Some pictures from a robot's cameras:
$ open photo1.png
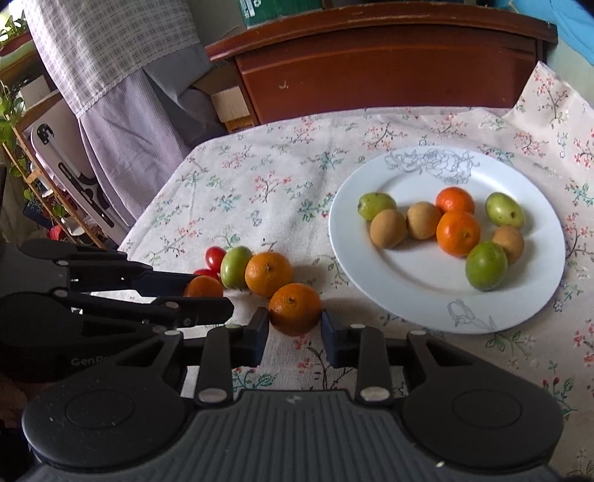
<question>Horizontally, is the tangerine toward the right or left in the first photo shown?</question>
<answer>Right</answer>
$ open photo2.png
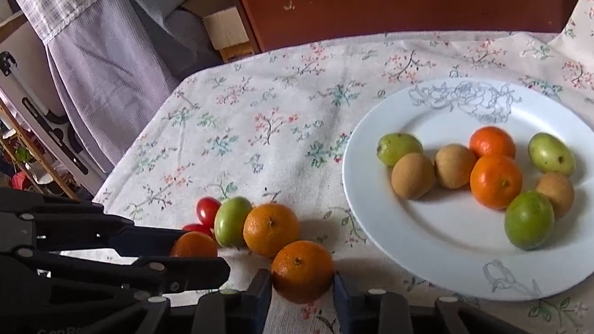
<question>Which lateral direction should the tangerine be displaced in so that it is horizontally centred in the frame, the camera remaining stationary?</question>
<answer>Left</answer>
